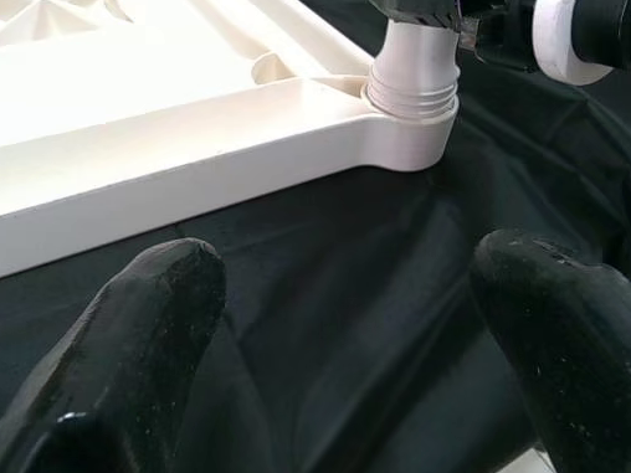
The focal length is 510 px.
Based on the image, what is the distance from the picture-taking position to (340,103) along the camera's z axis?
0.250 meters

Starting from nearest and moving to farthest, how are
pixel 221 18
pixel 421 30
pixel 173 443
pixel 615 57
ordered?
pixel 173 443 < pixel 615 57 < pixel 421 30 < pixel 221 18

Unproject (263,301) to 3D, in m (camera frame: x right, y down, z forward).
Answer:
(-0.021, 0.026, 0.202)

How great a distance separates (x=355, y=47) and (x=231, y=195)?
0.378 ft

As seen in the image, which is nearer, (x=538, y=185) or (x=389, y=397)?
(x=389, y=397)

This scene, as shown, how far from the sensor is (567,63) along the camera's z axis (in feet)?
0.526

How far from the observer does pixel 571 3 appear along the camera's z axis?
15.0cm

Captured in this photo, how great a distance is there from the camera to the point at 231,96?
9.31 inches

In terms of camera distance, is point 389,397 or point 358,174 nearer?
point 389,397

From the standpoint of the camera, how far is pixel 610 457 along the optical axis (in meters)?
0.064

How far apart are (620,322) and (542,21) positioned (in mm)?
122

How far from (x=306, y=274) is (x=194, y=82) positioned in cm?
14.0

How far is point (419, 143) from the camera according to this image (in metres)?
0.245

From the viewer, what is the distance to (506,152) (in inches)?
11.18

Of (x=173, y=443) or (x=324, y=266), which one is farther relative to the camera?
(x=324, y=266)

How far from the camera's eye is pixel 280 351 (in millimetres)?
188

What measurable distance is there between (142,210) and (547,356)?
165 mm

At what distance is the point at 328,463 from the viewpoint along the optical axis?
6.47 inches

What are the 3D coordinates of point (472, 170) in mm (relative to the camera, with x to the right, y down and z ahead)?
(82, -35, 266)

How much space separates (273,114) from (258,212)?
0.171 ft

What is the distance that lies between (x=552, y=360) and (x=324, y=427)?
0.361ft

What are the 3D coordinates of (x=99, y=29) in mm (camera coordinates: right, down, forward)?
(-138, -133, 318)

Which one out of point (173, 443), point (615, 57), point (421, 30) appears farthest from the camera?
point (421, 30)
